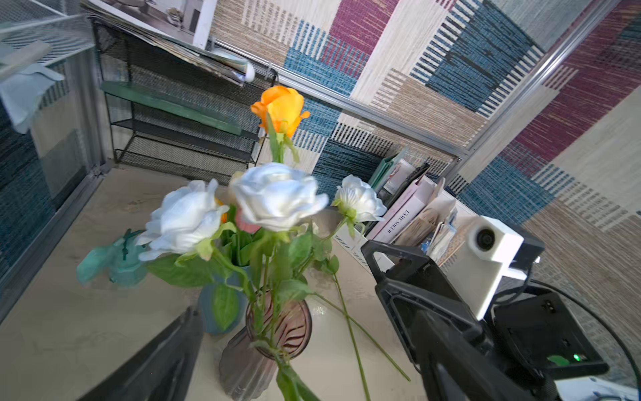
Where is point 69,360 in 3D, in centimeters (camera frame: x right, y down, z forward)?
(-37.5, 24.3, 34.9)

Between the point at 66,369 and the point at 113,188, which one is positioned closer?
the point at 66,369

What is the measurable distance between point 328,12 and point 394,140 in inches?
17.20

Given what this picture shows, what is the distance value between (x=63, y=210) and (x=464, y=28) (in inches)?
42.61

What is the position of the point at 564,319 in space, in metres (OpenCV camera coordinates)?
(0.232, 0.107, 0.204)

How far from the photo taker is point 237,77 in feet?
1.292

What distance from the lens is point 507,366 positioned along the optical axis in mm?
226

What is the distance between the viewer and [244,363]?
1.130ft

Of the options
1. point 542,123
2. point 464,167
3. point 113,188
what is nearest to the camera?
point 113,188

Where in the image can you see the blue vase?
(205, 313)

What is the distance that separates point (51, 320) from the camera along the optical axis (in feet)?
1.218

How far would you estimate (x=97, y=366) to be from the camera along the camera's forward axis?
1.169ft

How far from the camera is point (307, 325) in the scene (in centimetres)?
32.4

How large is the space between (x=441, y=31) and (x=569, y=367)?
2.288 feet

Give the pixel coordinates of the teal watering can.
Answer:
[111, 261]

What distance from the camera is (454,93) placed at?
0.728m

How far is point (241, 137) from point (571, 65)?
1.007 metres

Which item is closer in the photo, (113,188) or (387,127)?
(113,188)

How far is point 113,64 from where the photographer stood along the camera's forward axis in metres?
0.509
